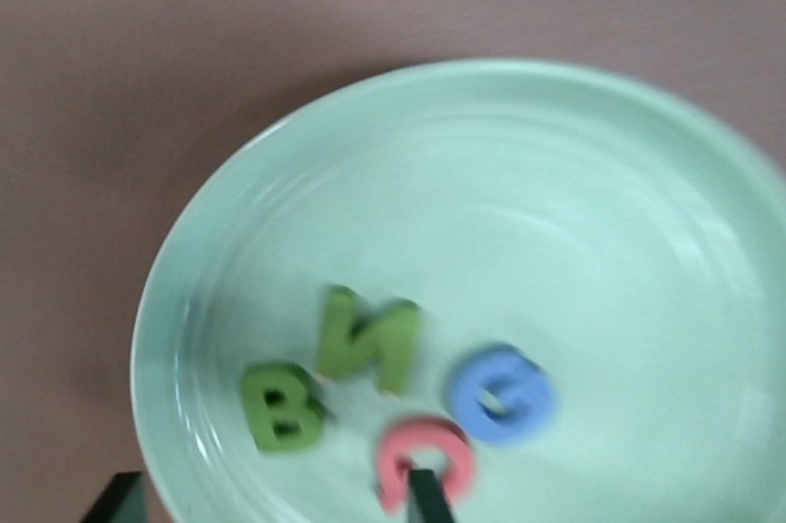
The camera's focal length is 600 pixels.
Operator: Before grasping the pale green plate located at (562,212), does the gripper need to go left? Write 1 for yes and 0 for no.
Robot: 0
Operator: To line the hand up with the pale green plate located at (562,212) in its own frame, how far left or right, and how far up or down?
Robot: Move the gripper 81 mm right and 77 mm up.
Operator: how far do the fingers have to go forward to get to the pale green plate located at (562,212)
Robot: Roughly 13 mm ahead of the tips.
